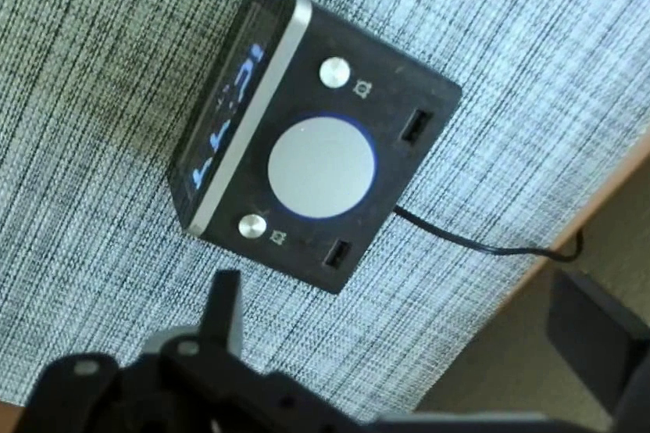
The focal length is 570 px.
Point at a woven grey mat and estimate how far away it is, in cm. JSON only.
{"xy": [21, 166], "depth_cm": 26.6}
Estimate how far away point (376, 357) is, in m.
0.34
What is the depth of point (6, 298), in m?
0.30
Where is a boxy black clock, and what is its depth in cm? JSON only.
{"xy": [316, 137], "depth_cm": 20.7}
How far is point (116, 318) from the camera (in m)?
0.31
